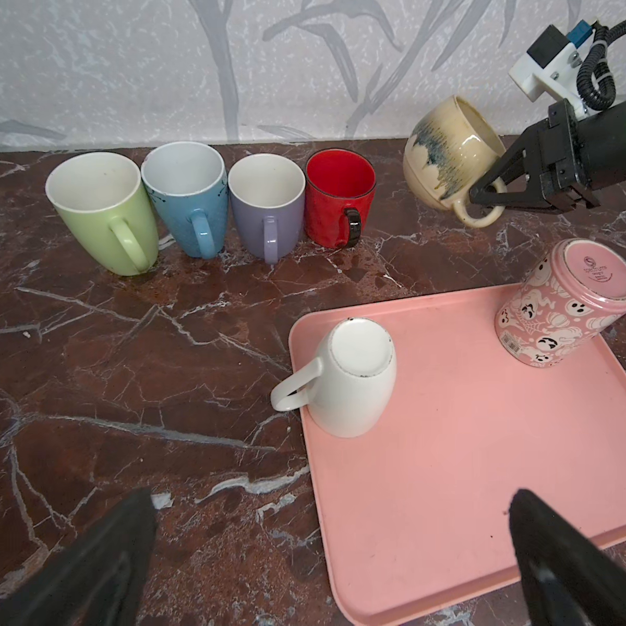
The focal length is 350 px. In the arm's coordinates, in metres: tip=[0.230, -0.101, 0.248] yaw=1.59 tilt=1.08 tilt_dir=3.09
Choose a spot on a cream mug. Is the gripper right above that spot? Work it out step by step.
Cream mug: at (454, 146)
Spot straight below the gripper: (298, 550)
Gap right in the image ≈ 0.129 m
Gap up in the image ≈ 0.312 m
Image right, in the arm's axes = (cos(yaw), sin(yaw)) = (cos(1.59), sin(1.59)) = (-0.019, 1.000)
Image up, in the arm's axes = (-sin(yaw), cos(yaw)) = (-1.000, -0.019)
Move = gap right * image right + gap up * image up = 0.129 * (-0.019, 1.000) + 0.312 * (-1.000, -0.019) = (-0.314, 0.123) m
Goal = tip + move = (0.230, -0.101) + (-0.314, 0.123) = (-0.084, 0.022) m
Length of the move = sqrt((-0.314)^2 + 0.123^2) = 0.337 m
Lined up (within 0.02 m)? 0.337 >= 0.02, so no
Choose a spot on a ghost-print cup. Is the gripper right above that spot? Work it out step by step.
Ghost-print cup: at (576, 294)
Spot straight below the gripper: (298, 550)
Gap right in the image ≈ 0.241 m
Gap up in the image ≈ 0.184 m
Image right, in the arm's axes = (cos(yaw), sin(yaw)) = (cos(1.59), sin(1.59)) = (-0.019, 1.000)
Image up, in the arm's axes = (-sin(yaw), cos(yaw)) = (-1.000, -0.019)
Move = gap right * image right + gap up * image up = 0.241 * (-0.019, 1.000) + 0.184 * (-1.000, -0.019) = (-0.189, 0.238) m
Goal = tip + move = (0.230, -0.101) + (-0.189, 0.238) = (0.041, 0.137) m
Length of the move = sqrt((-0.189)^2 + 0.238^2) = 0.304 m
Lined up (within 0.02 m)? 0.304 >= 0.02, so no
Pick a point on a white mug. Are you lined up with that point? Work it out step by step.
White mug: at (343, 383)
Spot straight below the gripper: (298, 550)
Gap right in the image ≈ 0.024 m
Gap up in the image ≈ 0.098 m
Image right, in the arm's axes = (cos(yaw), sin(yaw)) = (cos(1.59), sin(1.59)) = (-0.019, 1.000)
Image up, in the arm's axes = (-sin(yaw), cos(yaw)) = (-1.000, -0.019)
Move = gap right * image right + gap up * image up = 0.024 * (-0.019, 1.000) + 0.098 * (-1.000, -0.019) = (-0.098, 0.022) m
Goal = tip + move = (0.230, -0.101) + (-0.098, 0.022) = (0.132, -0.079) m
Length of the move = sqrt((-0.098)^2 + 0.022^2) = 0.100 m
Lined up (within 0.02 m)? 0.100 >= 0.02, so no
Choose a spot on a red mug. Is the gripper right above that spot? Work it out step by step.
Red mug: at (339, 170)
Spot straight below the gripper: (298, 550)
Gap right in the image ≈ 0.027 m
Gap up in the image ≈ 0.388 m
Image right, in the arm's axes = (cos(yaw), sin(yaw)) = (cos(1.59), sin(1.59)) = (-0.019, 1.000)
Image up, in the arm's axes = (-sin(yaw), cos(yaw)) = (-1.000, -0.019)
Move = gap right * image right + gap up * image up = 0.027 * (-0.019, 1.000) + 0.388 * (-1.000, -0.019) = (-0.389, 0.020) m
Goal = tip + move = (0.230, -0.101) + (-0.389, 0.020) = (-0.159, -0.081) m
Length of the move = sqrt((-0.389)^2 + 0.020^2) = 0.390 m
Lined up (within 0.02 m)? 0.390 >= 0.02, so no
